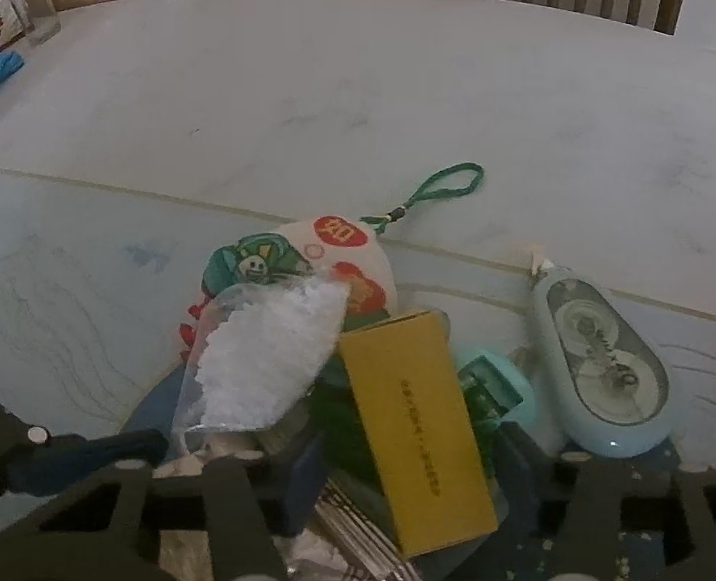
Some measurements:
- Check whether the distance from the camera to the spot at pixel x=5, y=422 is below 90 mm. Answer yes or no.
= No.
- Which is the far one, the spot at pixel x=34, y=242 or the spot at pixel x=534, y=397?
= spot at pixel x=34, y=242
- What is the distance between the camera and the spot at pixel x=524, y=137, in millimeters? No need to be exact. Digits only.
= 298
